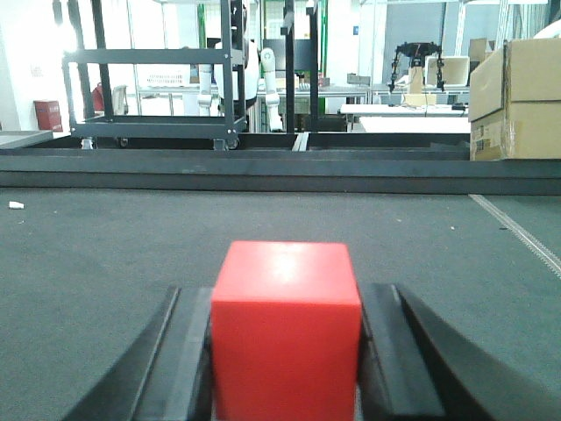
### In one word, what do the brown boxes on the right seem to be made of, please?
Cardboard

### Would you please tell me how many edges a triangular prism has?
A triangular prism has nine edges.

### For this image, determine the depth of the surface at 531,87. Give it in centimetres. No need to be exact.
90

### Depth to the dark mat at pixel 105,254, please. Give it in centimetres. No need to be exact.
70

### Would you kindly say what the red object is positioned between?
The red object is between the two dark gripper fingers.

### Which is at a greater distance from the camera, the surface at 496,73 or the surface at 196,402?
surface at 496,73

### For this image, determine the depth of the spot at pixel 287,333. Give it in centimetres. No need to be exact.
9

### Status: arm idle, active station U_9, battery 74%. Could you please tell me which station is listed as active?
Station U_9

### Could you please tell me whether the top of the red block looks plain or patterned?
The top of the red block looks plain, with no pattern.

